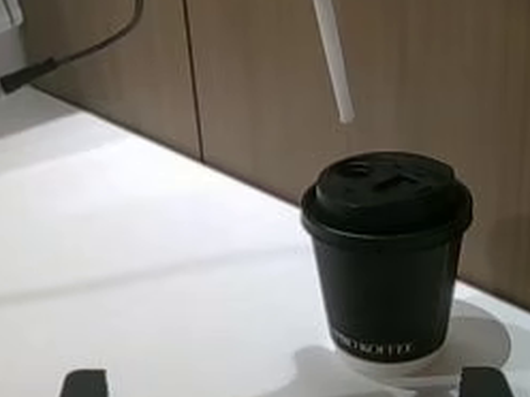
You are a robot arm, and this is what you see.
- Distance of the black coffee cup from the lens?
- roughly 0.42 metres
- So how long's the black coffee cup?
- roughly 0.11 metres
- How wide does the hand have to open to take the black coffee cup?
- roughly 0.07 metres
